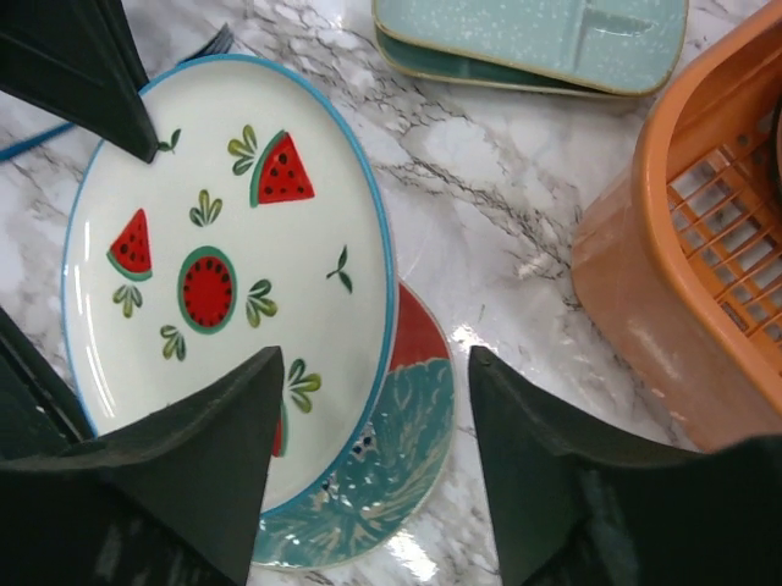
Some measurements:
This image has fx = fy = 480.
### Should you shift left or right to be lined up with the watermelon-patterned dish near (226, 249)?
left

### What's the distance to the watermelon-patterned dish near (226, 249) from the camera position, in centimetres?
around 22 centimetres

### How far is it, along the gripper's heading, from the fingertips to the plate near (606, 45), in centimetres?
around 27 centimetres

### Give the horizontal offset in the image from the fingertips to the plate near (606, 45). [centimetres]
right 16 centimetres

